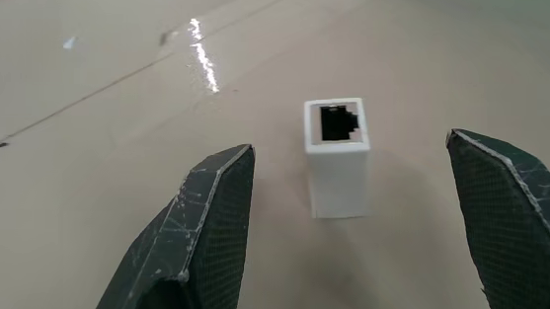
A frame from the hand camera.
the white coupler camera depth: 101 millimetres
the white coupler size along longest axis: 35 millimetres
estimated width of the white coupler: 15 millimetres
